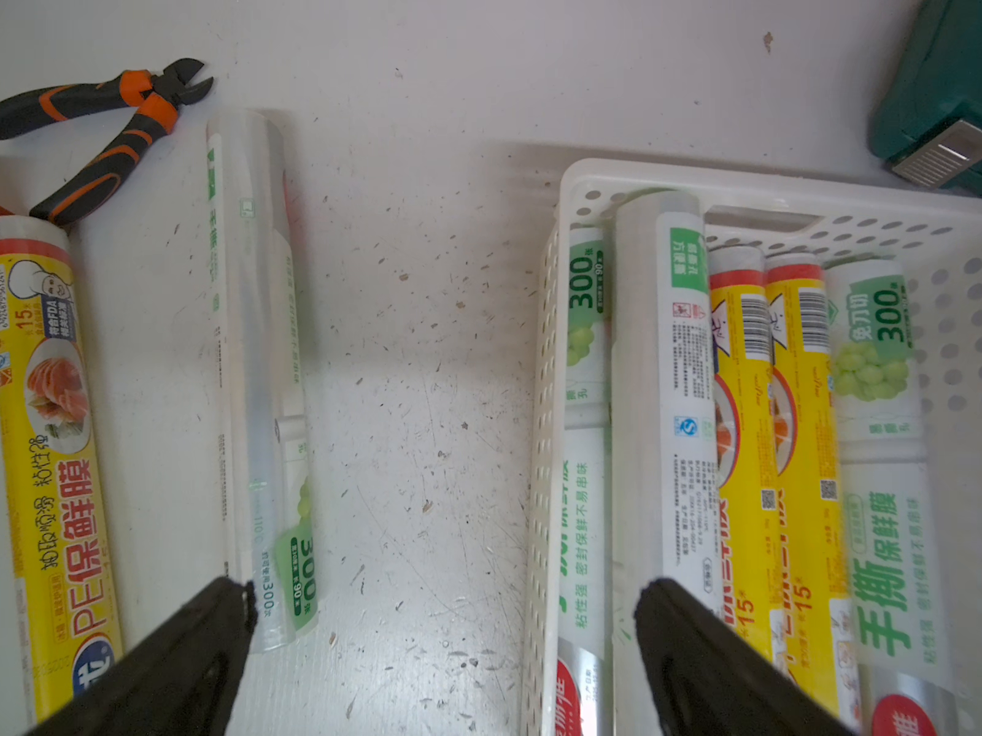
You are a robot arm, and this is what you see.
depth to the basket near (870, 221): 0.237 metres
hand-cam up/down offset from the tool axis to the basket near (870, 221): 0.051 metres up
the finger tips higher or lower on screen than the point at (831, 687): higher
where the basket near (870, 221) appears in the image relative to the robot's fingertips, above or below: above
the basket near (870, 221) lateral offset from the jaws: 0.246 metres right
